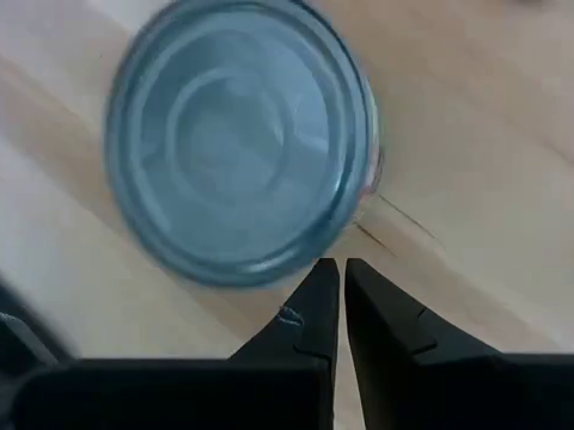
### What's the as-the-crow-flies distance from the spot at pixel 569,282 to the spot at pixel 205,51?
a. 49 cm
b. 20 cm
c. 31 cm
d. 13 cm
d. 13 cm

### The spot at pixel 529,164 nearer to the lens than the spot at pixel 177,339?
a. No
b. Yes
b. Yes

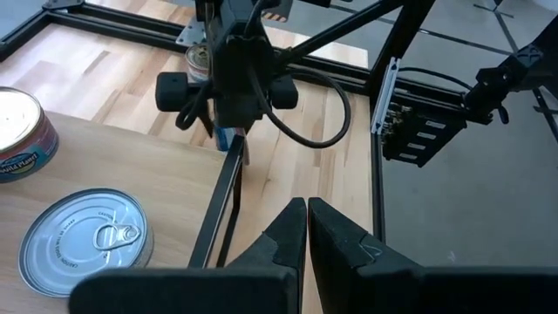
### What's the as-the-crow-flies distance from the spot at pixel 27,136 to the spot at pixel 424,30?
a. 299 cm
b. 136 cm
a. 299 cm

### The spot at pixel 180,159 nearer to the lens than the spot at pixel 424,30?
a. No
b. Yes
b. Yes

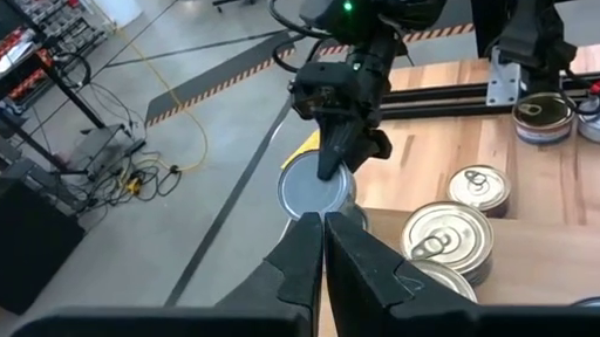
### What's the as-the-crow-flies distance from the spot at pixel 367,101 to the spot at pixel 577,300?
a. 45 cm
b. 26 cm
b. 26 cm

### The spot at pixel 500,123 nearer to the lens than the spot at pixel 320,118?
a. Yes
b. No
b. No

